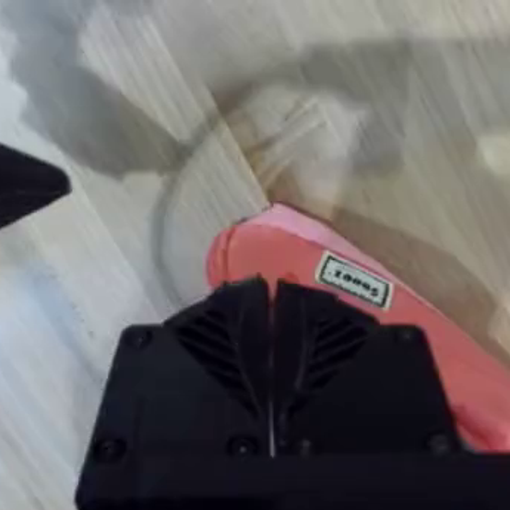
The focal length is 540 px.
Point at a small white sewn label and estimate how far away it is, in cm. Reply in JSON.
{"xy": [342, 274], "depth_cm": 25.2}
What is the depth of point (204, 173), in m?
0.292
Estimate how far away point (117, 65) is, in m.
0.283
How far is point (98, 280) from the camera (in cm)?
32.2
